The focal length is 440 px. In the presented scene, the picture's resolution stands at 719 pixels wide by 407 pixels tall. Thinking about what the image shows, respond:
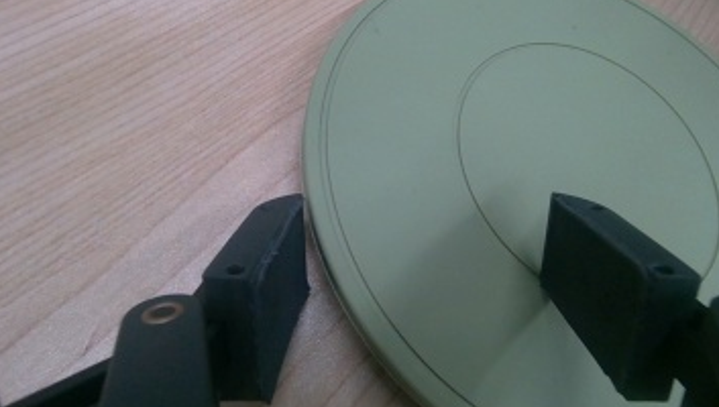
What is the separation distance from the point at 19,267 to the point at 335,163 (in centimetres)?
7.2

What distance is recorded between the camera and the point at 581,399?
3.30 inches

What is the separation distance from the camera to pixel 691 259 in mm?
104

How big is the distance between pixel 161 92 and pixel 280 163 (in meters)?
0.04

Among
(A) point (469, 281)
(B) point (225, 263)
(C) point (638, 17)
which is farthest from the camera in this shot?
(C) point (638, 17)

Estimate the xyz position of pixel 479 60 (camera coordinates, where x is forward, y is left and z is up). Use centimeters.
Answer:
(11.9, -3.3, 3.9)

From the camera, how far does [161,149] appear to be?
0.378ft

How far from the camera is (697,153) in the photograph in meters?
0.12

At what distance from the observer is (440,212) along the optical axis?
95mm

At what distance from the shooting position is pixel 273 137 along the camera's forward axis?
123mm

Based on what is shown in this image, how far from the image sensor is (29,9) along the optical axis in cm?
12.4

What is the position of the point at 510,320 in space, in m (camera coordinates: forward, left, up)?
(0.088, -0.031, -0.024)

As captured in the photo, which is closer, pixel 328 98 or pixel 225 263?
pixel 225 263

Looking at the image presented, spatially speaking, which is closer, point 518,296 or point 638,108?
point 518,296

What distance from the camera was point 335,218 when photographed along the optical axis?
9.1 centimetres

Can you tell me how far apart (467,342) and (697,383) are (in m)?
0.04

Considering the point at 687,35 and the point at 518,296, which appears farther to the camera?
the point at 687,35

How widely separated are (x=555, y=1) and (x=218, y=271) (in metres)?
0.14

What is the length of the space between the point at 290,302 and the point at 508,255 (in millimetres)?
47

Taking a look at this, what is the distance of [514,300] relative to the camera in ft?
0.30

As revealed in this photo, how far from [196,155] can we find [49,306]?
0.152 feet

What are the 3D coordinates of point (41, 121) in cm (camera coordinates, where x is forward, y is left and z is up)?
(11.2, 7.9, 2.0)

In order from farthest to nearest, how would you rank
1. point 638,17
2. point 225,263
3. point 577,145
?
1. point 638,17
2. point 577,145
3. point 225,263
